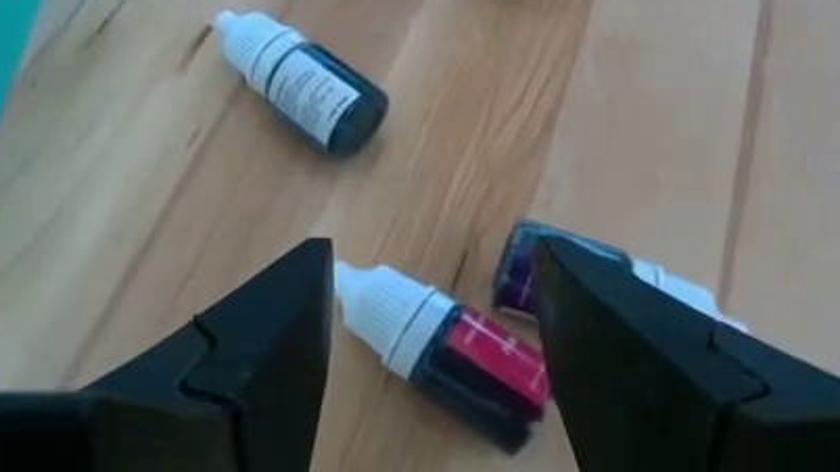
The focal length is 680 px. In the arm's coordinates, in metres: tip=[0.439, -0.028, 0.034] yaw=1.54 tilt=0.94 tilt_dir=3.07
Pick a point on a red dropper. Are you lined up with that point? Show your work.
Red dropper: pixel (439, 349)
Spot straight below the gripper: (425, 315)
Gap right in the image ≈ 0.002 m
Gap up in the image ≈ -0.006 m
Image right, in the arm's axes = (cos(yaw), sin(yaw)) = (cos(1.54), sin(1.54)) = (0.031, 1.000)
Image up, in the arm's axes = (-sin(yaw), cos(yaw)) = (-1.000, 0.031)
Move = gap right * image right + gap up * image up = 0.002 * (0.031, 1.000) + (-0.006) * (-1.000, 0.031) = (0.006, 0.002) m
New position = tip + move = (0.439, -0.028) + (0.006, 0.002) = (0.445, -0.026) m
Distance to move = sqrt(0.006^2 + 0.002^2) = 0.006 m
Lined up (within 0.02 m)? 0.006 < 0.02, so yes
